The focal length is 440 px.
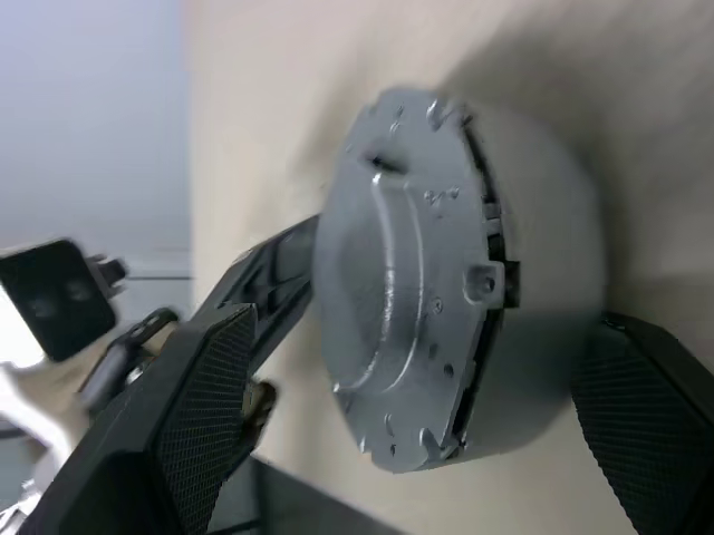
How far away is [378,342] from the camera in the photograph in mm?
93

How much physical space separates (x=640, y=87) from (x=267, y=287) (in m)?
0.111

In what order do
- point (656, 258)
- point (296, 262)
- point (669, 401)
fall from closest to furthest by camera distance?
point (669, 401), point (656, 258), point (296, 262)

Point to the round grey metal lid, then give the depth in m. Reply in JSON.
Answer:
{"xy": [402, 280], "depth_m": 0.088}

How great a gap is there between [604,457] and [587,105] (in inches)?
2.87

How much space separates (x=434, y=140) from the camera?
8.2 cm

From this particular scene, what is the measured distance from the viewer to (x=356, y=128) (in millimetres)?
109

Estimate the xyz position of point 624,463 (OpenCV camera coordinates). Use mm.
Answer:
(47, 34, 74)

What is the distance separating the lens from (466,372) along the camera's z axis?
0.074m

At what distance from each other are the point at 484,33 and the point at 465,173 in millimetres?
73

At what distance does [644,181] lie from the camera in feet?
0.285

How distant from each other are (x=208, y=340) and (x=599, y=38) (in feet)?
0.332

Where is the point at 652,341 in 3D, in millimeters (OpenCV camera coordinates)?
(50, 12, 72)

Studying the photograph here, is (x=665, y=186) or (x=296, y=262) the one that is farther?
(x=296, y=262)

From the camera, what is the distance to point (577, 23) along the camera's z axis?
98 mm

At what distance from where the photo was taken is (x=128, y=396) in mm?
65

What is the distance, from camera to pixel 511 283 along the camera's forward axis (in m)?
0.071

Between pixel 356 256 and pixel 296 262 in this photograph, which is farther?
pixel 296 262
